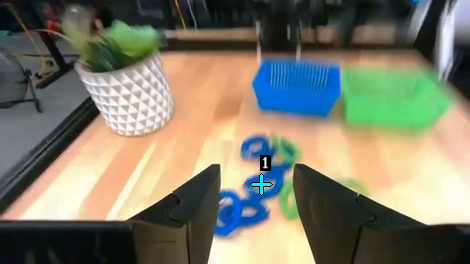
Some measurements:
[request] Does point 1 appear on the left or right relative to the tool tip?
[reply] For point 1, it's right.
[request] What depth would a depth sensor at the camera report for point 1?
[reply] Looks like 329 mm.
